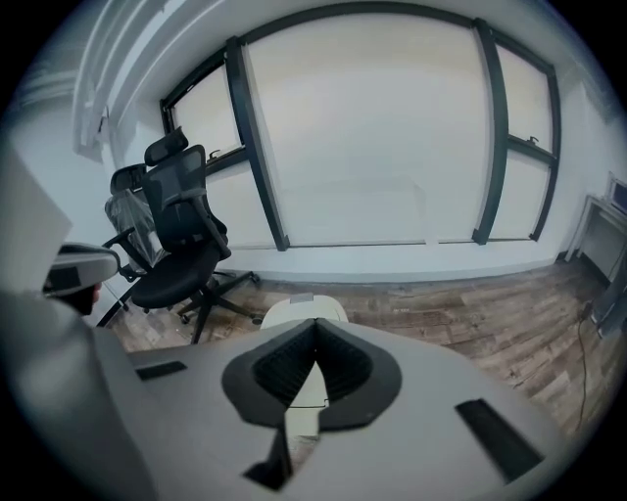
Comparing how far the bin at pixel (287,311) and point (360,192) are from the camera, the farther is point (360,192).
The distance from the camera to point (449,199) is 80.8 cm.
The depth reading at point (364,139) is 76.6 cm.
